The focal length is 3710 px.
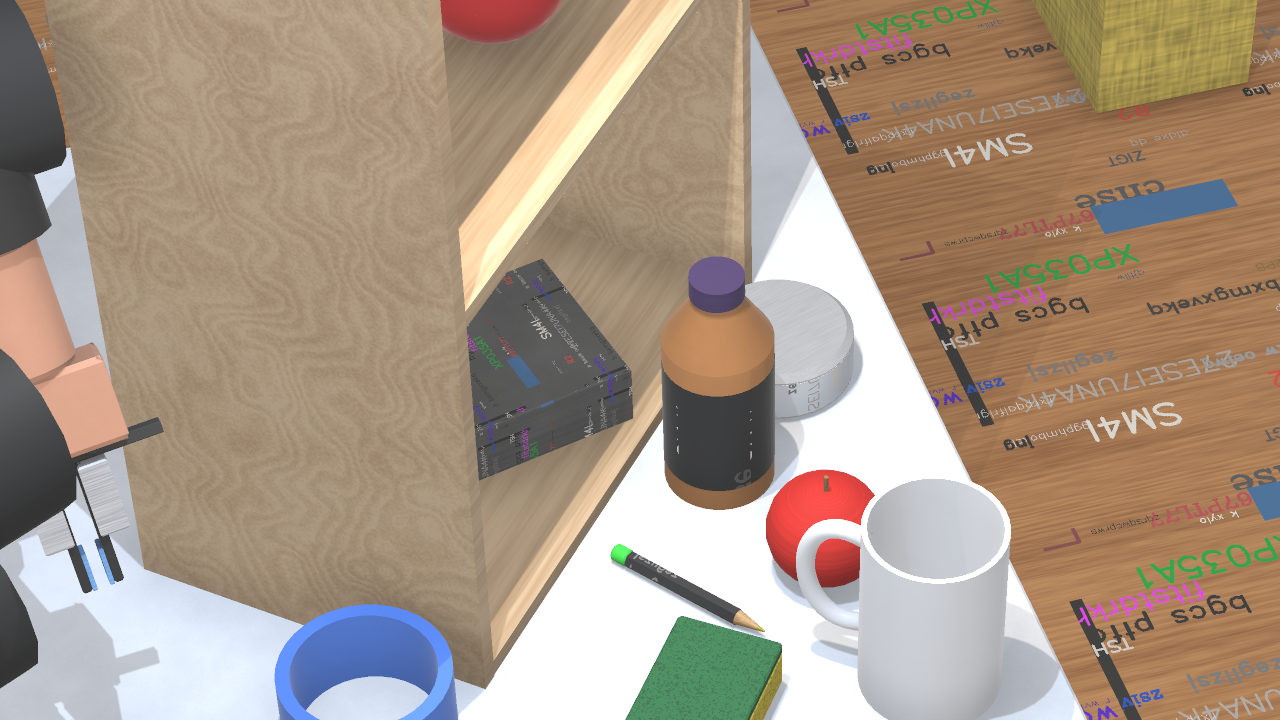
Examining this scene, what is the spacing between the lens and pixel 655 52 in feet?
6.236

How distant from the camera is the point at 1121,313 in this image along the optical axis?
3083 mm

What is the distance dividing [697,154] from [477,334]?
0.162 metres

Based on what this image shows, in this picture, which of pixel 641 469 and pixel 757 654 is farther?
pixel 641 469

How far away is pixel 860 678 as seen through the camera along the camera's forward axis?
1929mm

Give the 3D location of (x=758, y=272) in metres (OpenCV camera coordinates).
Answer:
(0.069, -0.051, 2.166)

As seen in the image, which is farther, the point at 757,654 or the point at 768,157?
the point at 768,157

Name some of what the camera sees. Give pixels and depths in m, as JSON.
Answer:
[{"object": "mug", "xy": [919, 620], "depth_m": 1.856}, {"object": "box", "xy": [540, 372], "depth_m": 2.040}]

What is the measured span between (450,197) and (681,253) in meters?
0.458

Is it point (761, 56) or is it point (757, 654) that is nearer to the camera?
point (757, 654)

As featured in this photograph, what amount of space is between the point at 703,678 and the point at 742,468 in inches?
5.95

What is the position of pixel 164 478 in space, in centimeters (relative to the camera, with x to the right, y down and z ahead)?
(-25.0, 6.2, 194.5)

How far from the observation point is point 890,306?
3097mm

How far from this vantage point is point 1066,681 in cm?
193.5

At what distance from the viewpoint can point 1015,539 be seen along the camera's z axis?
2903mm

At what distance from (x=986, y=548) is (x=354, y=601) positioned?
1.087 ft

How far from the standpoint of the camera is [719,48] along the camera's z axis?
202.9cm

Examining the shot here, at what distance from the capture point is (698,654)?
6.285 ft
